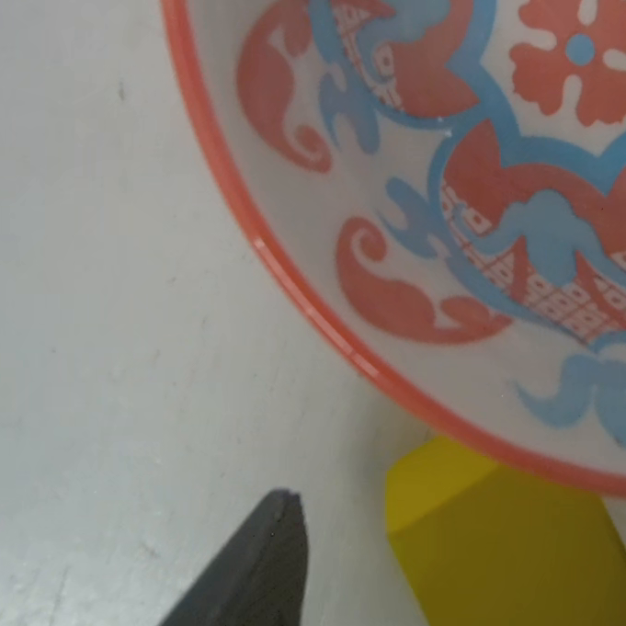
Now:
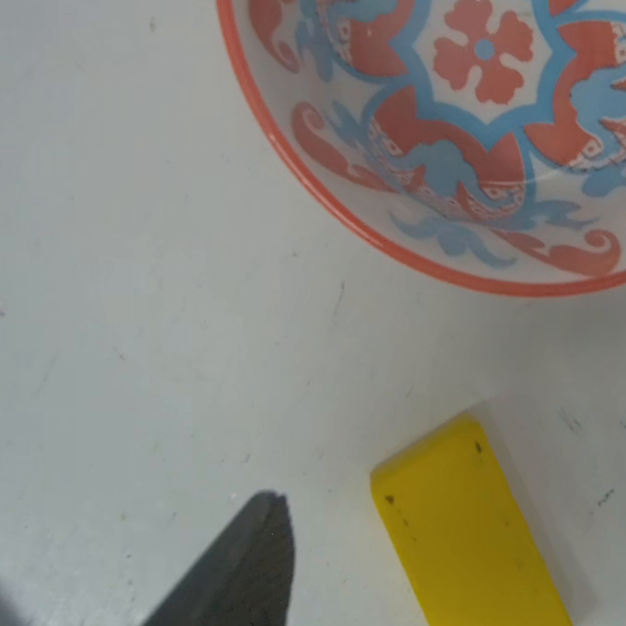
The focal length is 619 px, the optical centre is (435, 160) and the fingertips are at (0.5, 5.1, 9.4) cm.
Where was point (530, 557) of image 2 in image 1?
out of view
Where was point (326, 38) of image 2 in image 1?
[362, 81]
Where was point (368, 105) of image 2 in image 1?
[433, 163]
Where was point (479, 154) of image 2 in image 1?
[594, 202]
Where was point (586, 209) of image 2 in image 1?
out of view
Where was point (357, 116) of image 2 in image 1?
[422, 187]
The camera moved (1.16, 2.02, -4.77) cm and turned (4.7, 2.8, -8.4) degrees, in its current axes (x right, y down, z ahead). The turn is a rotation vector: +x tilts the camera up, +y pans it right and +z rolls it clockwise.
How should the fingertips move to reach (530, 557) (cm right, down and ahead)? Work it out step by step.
In image 1: out of view, so can't triangulate
Estimated depth ≈ 15.3 cm
Right of the camera ≈ 2.3 cm
Down from the camera ≈ 9.2 cm
Offset = (right, down, depth) - fingertips = (2.3, 9.2, 15.3) - (0.5, 5.1, 9.4) = (1.8, 4.1, 5.9) cm
Between the fingers? no
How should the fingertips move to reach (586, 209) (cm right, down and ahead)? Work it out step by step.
In image 1: out of view, so can't triangulate
Estimated depth ≈ 15.3 cm
Right of the camera = (x - centre x) * depth / focal length = (586 - 435) * 15.3 / 619 = 3.7 cm
Down from the camera = (y - centre y) * depth / focal length = (209 - 160) * 15.3 / 619 = 1.2 cm
Offset = (right, down, depth) - fingertips = (3.7, 1.2, 15.3) - (0.5, 5.1, 9.4) = (3.2, -3.9, 5.9) cm
Between the fingers? no
